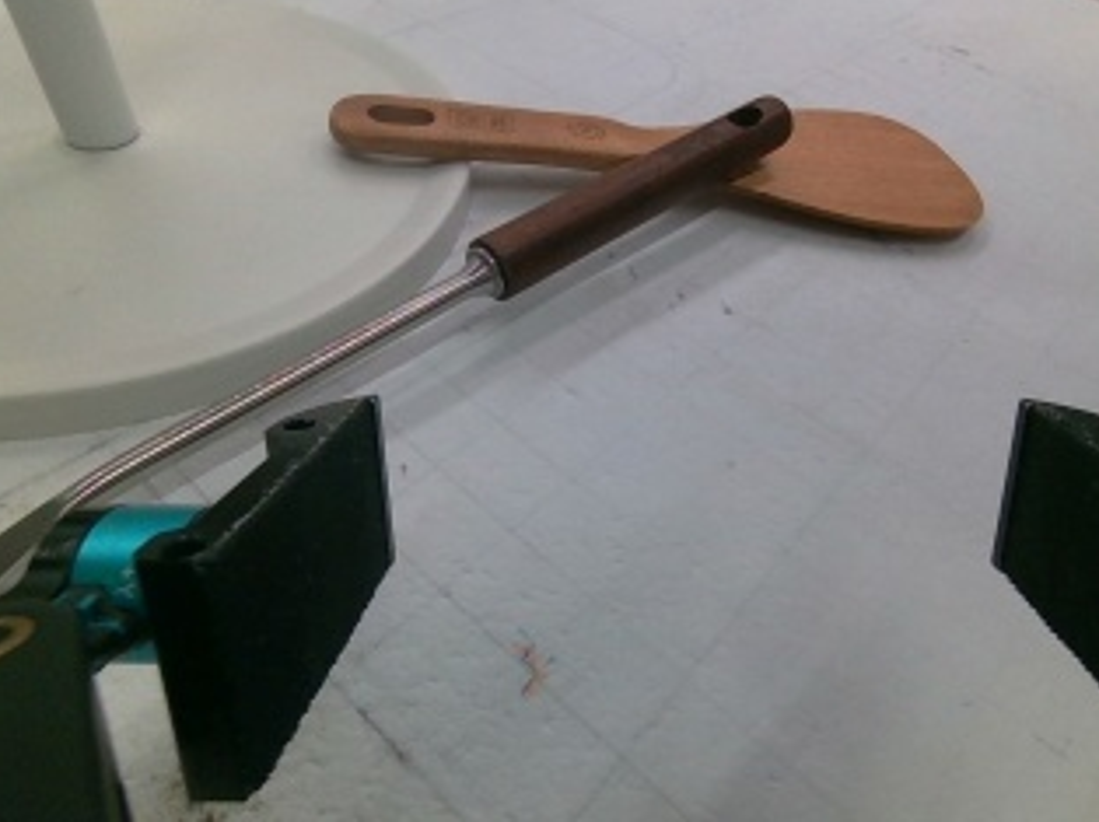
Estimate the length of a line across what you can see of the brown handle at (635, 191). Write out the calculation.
Real span ≈ 1.7 cm
Edge pixels: (621, 164), (649, 217)
Apparent span = √((649 − 621)² + (217 − 164)²) = 60 px
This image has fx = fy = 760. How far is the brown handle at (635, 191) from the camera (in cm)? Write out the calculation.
Distance from the camera = focal length × real span ÷ apparent span = 760 × 1.7 ÷ 60 = 21.5 cm
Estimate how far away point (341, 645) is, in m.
0.09
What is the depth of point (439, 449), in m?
0.17
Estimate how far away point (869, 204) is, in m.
0.25
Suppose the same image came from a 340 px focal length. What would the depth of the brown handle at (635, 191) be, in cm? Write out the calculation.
Distance from the camera = focal length × real span ÷ apparent span = 340 × 1.7 ÷ 60 = 9.6 cm
